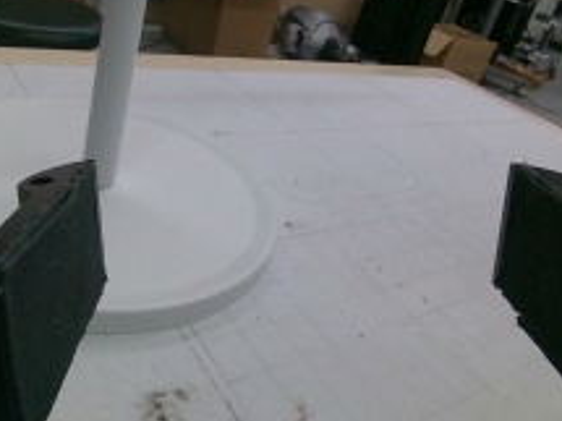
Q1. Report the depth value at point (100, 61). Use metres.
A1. 0.273 metres

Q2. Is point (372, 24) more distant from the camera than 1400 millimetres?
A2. yep

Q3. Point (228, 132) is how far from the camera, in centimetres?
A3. 44.2 centimetres

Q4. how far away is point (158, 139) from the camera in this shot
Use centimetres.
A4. 37.4 centimetres

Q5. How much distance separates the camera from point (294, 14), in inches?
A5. 107.8 inches

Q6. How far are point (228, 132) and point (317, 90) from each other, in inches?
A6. 7.0 inches

